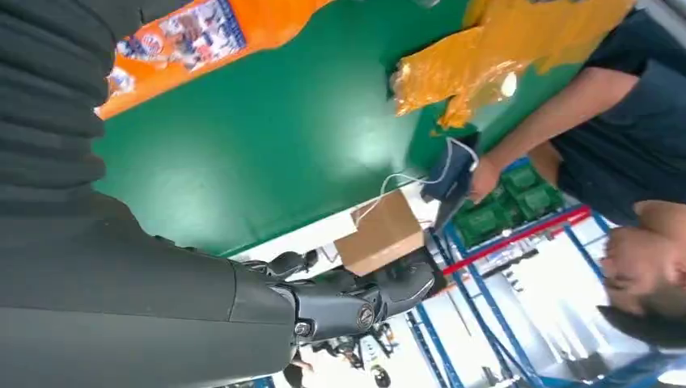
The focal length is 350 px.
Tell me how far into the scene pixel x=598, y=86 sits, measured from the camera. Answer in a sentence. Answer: Pixel x=598, y=86 lies at roughly 568 mm from the camera.
